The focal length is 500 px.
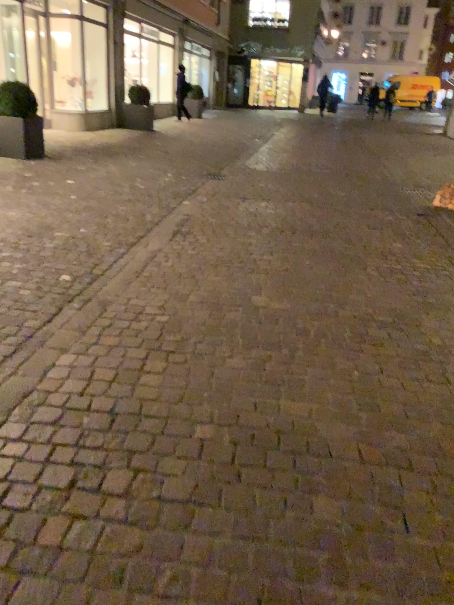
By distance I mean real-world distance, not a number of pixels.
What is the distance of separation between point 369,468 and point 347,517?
0.90 feet

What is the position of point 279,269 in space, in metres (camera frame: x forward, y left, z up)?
(3.83, -0.41, 0.20)

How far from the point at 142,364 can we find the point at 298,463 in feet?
3.14

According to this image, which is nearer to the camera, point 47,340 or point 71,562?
point 71,562

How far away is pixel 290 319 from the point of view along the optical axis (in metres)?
3.03

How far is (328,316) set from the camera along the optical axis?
3.10 m

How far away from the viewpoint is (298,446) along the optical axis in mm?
1930

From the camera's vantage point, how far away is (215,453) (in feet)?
6.13

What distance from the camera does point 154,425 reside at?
79.1 inches

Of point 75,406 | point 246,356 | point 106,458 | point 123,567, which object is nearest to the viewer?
point 123,567

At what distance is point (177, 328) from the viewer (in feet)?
9.30

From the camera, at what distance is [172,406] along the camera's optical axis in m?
2.14

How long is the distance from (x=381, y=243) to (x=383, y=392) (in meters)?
2.70

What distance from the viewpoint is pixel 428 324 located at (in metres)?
3.12

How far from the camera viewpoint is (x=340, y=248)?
4.48 meters

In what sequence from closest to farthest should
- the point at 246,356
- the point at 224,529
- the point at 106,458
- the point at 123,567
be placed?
the point at 123,567, the point at 224,529, the point at 106,458, the point at 246,356

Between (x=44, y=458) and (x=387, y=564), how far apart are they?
1.20 meters

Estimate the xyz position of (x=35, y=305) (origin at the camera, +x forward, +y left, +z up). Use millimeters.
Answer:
(3037, 1157, -55)

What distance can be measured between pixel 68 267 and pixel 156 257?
0.68 meters

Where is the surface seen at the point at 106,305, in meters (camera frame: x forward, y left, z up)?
(3.09, 0.74, -0.06)

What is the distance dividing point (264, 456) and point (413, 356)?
1.23 meters

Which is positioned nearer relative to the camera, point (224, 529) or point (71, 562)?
point (71, 562)
